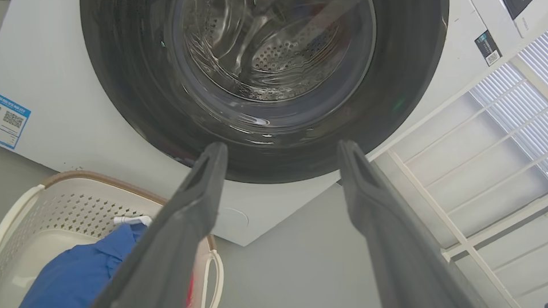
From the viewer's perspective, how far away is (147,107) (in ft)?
1.447

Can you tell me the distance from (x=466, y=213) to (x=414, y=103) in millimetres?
1774

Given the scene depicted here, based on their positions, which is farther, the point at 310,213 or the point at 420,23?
the point at 310,213

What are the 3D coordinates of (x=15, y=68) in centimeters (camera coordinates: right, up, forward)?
(-38.4, 12.7, 41.8)

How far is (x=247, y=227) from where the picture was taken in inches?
27.94

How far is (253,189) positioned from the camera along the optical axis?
0.612m

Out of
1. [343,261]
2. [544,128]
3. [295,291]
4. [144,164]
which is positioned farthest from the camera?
[544,128]

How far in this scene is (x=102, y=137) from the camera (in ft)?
1.661

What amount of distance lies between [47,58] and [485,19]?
26.02 inches

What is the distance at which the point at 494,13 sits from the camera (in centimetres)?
38.8

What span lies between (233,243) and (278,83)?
1.596 feet

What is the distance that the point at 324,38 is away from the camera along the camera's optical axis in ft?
1.414

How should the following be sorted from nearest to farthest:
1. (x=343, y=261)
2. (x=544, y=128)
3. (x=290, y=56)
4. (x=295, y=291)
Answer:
(x=290, y=56)
(x=295, y=291)
(x=343, y=261)
(x=544, y=128)

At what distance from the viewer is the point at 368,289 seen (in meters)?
1.087

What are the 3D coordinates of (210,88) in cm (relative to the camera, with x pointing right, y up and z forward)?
(-11.2, 11.5, 49.4)

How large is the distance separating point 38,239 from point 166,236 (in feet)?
1.871

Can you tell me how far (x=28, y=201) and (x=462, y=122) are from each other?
2.061 m

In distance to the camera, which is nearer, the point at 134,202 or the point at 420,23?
the point at 420,23

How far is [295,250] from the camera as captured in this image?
37.33 inches

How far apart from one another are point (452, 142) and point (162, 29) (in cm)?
192.6

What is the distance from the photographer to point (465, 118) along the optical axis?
1.706m

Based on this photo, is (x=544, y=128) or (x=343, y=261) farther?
(x=544, y=128)

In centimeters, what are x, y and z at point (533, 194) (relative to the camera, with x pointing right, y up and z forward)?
(157.4, -25.3, 158.6)
